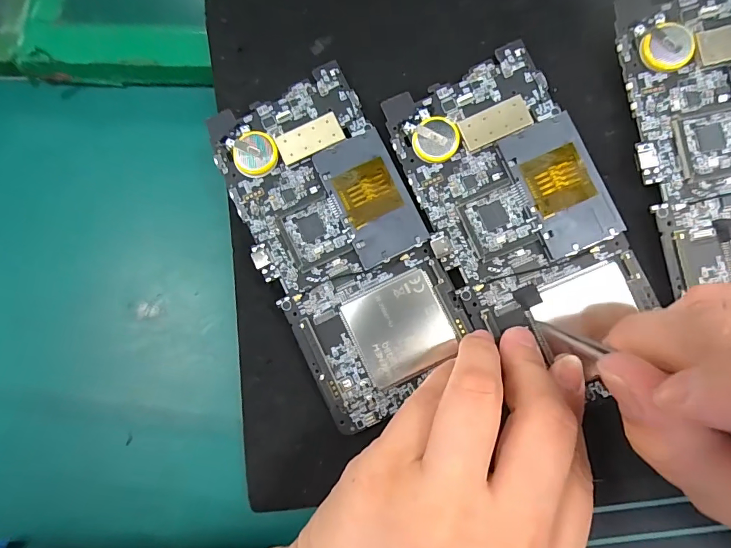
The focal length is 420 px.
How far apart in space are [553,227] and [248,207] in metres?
0.133

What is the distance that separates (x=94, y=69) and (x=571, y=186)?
0.245m

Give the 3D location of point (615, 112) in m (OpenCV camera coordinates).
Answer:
(0.111, -0.071, 0.184)

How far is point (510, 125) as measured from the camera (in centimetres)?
18.0

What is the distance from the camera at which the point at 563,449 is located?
0.126 m

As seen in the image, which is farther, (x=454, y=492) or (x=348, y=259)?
(x=348, y=259)

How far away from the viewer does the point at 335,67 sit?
0.194 m

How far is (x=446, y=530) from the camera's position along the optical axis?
4.41 inches

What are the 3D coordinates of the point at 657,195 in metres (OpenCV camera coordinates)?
(0.124, -0.034, 0.176)

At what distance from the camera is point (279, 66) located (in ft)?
0.658

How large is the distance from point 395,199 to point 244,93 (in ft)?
0.298

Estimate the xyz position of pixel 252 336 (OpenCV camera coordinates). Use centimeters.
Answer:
(-5.3, 3.0, 19.6)

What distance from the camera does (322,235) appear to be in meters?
0.187

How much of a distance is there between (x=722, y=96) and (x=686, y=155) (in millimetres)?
28

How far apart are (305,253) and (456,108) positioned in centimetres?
9.4

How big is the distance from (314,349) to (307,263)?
38mm

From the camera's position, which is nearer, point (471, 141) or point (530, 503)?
point (530, 503)

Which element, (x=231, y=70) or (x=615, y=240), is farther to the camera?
(x=231, y=70)

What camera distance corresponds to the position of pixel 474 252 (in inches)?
7.14

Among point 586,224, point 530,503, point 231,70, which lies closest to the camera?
point 530,503

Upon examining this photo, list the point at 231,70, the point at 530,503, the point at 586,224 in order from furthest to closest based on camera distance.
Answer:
the point at 231,70
the point at 586,224
the point at 530,503

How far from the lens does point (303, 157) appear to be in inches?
7.40

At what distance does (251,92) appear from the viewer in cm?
20.1
